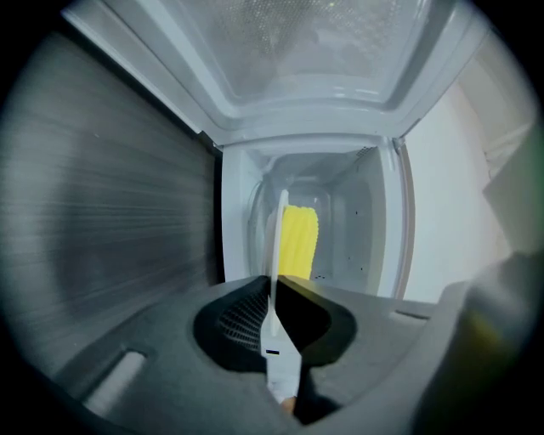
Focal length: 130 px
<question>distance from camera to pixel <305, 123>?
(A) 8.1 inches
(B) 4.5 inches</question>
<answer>(B) 4.5 inches</answer>
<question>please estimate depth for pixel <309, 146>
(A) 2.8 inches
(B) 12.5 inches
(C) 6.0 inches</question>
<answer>(C) 6.0 inches</answer>
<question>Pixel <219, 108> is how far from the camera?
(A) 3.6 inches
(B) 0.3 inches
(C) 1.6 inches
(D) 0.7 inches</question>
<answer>(A) 3.6 inches</answer>
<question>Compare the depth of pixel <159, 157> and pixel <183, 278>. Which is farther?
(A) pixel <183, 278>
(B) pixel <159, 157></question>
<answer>(A) pixel <183, 278></answer>
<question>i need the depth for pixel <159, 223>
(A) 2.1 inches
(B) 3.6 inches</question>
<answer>(B) 3.6 inches</answer>
